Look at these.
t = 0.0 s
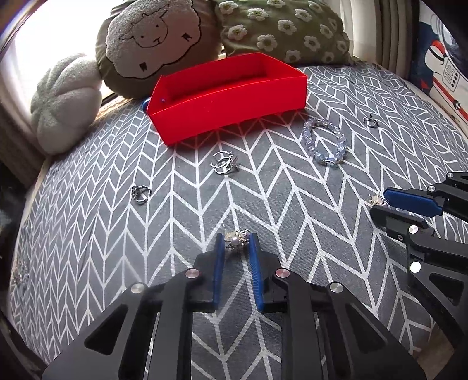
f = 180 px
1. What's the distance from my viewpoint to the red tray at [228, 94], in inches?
7.1
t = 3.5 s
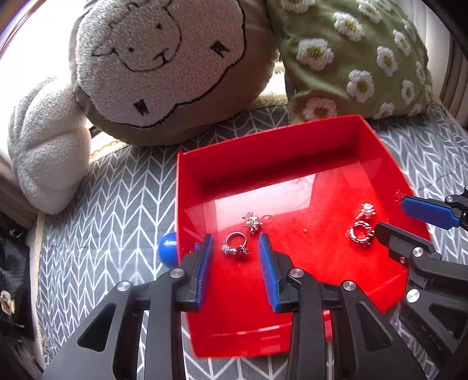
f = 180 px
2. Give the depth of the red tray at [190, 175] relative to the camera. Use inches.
7.1
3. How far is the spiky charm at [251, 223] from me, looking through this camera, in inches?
6.8
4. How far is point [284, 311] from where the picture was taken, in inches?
2.5
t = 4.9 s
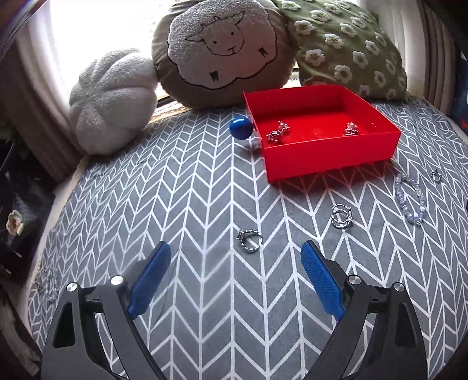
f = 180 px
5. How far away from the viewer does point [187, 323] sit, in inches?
5.1
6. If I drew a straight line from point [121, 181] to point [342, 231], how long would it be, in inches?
14.0
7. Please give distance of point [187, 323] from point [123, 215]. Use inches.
7.3
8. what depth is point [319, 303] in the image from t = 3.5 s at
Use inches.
2.2
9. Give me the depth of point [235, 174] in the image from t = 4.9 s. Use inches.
9.3
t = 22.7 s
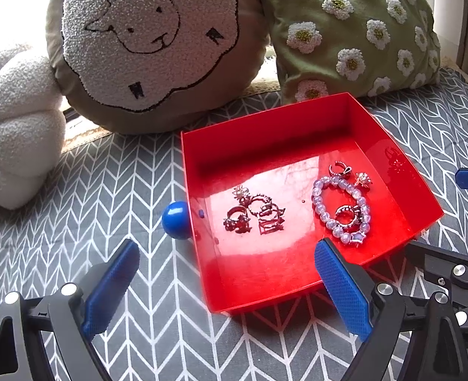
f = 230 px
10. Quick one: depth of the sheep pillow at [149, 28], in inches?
8.2
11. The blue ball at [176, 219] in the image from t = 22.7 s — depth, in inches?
7.4
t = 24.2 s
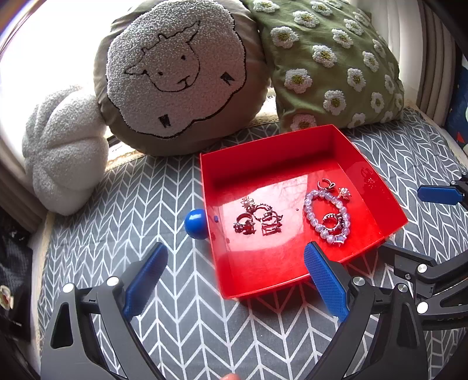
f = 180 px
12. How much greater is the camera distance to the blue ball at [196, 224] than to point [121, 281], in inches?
4.8
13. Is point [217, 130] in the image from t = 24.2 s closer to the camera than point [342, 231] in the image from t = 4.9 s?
nope
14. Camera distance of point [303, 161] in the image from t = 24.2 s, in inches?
10.3
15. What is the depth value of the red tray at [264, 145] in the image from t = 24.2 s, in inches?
9.3
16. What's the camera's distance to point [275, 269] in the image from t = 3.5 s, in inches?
3.1
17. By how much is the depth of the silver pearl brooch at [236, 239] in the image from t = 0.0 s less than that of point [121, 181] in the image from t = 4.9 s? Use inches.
6.7
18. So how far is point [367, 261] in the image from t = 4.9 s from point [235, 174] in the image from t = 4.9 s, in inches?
7.4
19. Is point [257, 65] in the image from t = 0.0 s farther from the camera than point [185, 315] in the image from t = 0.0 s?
yep
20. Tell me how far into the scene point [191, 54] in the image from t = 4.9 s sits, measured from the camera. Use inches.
11.4
